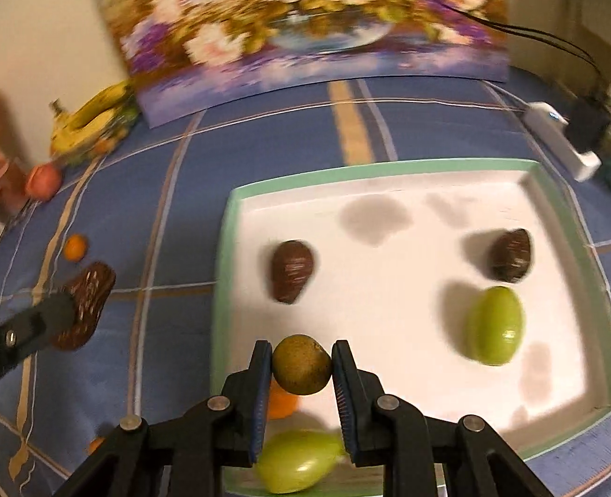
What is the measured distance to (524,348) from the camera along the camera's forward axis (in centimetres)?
15.4

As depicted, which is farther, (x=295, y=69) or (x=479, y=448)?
(x=295, y=69)

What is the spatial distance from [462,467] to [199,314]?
211mm

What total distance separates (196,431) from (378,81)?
1.392ft

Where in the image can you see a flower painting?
(300, 23)

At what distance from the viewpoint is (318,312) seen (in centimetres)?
19.9

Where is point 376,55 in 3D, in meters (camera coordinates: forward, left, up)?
(0.329, -0.100, 0.273)

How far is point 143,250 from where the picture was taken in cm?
26.4

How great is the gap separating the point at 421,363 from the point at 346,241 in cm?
10.7

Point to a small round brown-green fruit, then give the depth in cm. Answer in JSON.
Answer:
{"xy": [301, 364], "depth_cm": 10.5}

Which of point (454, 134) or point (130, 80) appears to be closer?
point (454, 134)

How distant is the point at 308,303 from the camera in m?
0.204

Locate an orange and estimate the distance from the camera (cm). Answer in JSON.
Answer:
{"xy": [284, 406], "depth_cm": 14.8}

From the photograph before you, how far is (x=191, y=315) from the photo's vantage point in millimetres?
218

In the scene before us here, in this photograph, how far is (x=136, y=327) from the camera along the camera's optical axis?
22.1cm

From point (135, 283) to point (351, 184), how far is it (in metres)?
0.222

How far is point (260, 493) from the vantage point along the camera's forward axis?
0.121m

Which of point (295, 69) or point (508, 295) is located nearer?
point (508, 295)

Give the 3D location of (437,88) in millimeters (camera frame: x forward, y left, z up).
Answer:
(325, -182, 225)

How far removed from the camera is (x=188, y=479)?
44 mm
